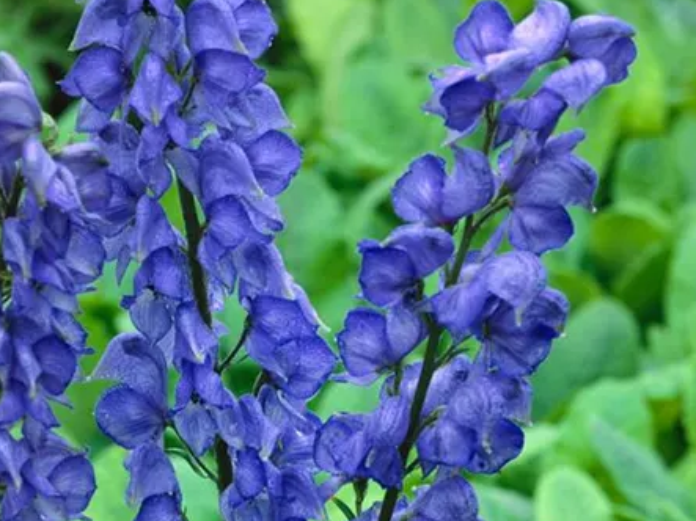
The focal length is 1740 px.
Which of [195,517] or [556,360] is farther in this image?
[556,360]

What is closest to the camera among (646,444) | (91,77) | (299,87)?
(91,77)

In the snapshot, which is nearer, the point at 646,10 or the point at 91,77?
the point at 91,77

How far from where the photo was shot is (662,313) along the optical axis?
2.92 m

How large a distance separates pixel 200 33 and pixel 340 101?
2313 millimetres

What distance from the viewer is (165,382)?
39.4 inches

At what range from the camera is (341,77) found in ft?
11.4

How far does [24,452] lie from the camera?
0.93 m

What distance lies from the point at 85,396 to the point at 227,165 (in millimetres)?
1455

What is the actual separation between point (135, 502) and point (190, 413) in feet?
0.21

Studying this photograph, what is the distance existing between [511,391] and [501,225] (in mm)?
91

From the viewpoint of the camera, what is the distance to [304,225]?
2745mm

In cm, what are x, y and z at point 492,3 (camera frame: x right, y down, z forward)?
(8, -14, 95)

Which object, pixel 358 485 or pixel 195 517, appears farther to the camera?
pixel 195 517

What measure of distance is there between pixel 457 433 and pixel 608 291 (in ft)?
6.87

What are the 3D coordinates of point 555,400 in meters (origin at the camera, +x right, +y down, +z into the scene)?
(0.30, 0.21, 2.55)

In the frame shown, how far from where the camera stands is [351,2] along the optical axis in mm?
3819

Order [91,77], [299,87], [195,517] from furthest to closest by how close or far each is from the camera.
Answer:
[299,87] → [195,517] → [91,77]

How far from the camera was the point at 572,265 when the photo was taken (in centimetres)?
293

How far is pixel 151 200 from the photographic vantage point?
0.95m

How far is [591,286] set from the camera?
8.90ft

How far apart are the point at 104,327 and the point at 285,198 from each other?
15.3 inches

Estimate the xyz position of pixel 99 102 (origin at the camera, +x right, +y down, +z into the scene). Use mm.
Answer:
(-134, -86, 940)
